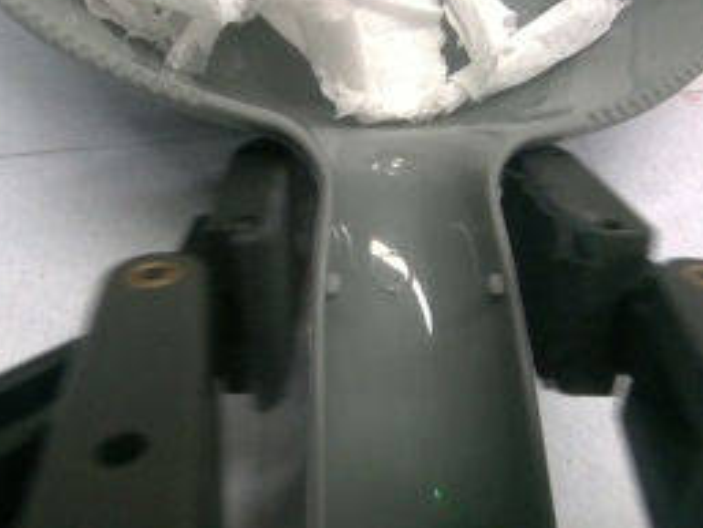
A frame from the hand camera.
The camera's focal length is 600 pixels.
The point at (34,201) is at a depth of 109 millimeters.
The camera is separated from the point at (687,129) by 135 millimeters.
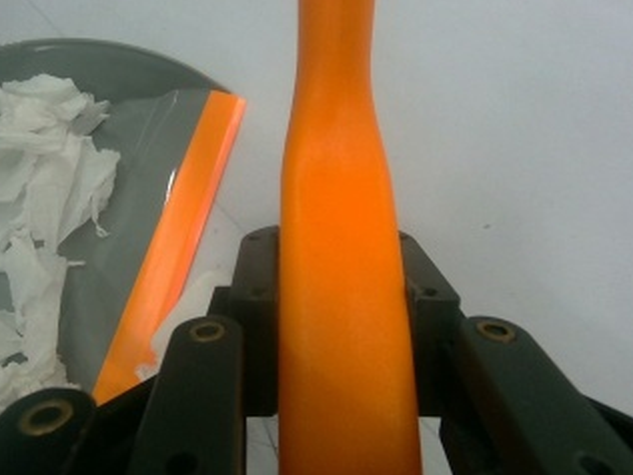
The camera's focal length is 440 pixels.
The point at (603,289) is at a depth of 154 millimeters.
The camera is separated from the point at (287,49) by 216 millimeters.
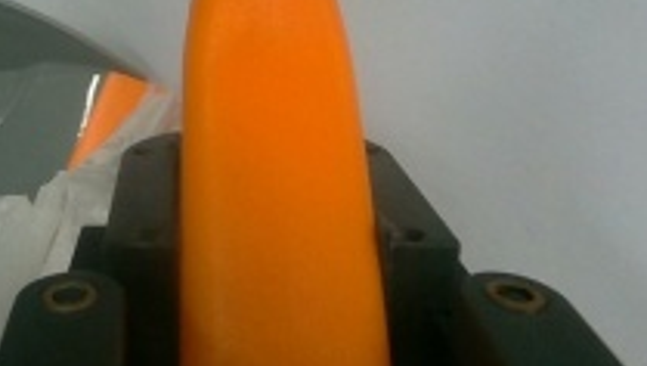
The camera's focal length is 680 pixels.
The point at (17,88) is at a depth of 163 millimeters.
The camera is separated from the point at (125,122) by 158 millimeters.
